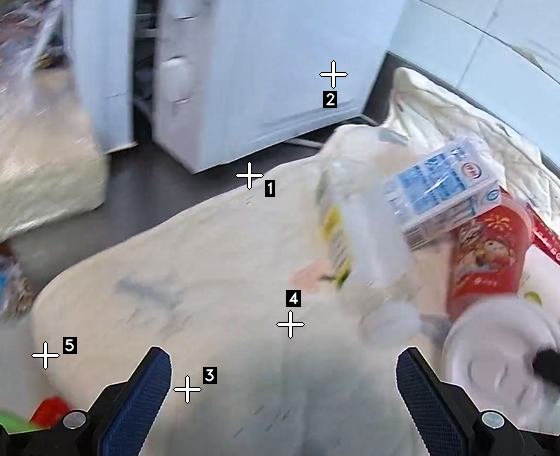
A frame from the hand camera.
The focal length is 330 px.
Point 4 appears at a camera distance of two hundred eighteen millimetres.
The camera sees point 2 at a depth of three hundred forty-one millimetres.
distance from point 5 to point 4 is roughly one hundred seventy-eight millimetres
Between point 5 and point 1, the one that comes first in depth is point 5.
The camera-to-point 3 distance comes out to one hundred seventy-one millimetres.
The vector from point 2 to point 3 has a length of three hundred thirty-six millimetres.
